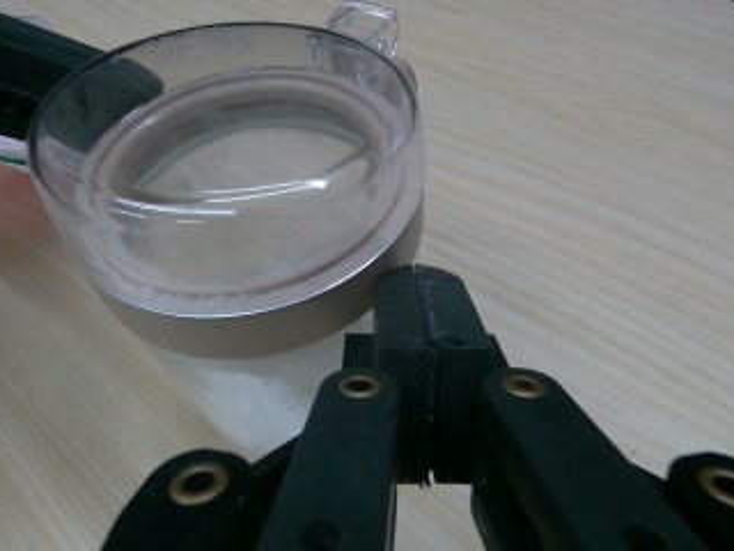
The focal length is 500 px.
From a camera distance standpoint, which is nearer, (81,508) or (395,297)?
(395,297)

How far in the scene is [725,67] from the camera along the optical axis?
28.6 centimetres

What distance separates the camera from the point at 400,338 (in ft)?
0.262

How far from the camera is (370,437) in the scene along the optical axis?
6.1 cm

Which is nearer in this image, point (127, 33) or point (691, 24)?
point (691, 24)

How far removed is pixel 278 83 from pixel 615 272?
158 millimetres

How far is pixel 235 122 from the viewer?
0.103 metres

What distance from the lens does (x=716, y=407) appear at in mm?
165

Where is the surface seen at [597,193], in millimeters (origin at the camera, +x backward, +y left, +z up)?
(-228, -106, 38)

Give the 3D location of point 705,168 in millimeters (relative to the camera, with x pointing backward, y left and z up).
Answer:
(-235, -161, 51)

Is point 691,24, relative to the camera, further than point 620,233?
Yes

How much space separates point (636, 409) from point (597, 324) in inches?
1.33

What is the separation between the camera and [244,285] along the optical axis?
9.1 cm

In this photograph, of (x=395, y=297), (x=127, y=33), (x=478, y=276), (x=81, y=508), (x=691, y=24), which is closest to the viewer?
(x=395, y=297)

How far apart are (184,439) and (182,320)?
0.319 ft

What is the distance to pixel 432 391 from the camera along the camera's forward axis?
78 millimetres

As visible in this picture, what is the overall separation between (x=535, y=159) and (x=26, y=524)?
0.249m

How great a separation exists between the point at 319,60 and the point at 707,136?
0.759 feet

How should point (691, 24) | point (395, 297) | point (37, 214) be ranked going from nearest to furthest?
point (395, 297) < point (37, 214) < point (691, 24)

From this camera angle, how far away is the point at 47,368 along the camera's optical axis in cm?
18.8

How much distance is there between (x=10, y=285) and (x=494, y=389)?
8.82 inches

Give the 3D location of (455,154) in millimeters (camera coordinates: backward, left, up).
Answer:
(-250, -44, 60)

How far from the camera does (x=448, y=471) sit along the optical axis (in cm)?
7.9
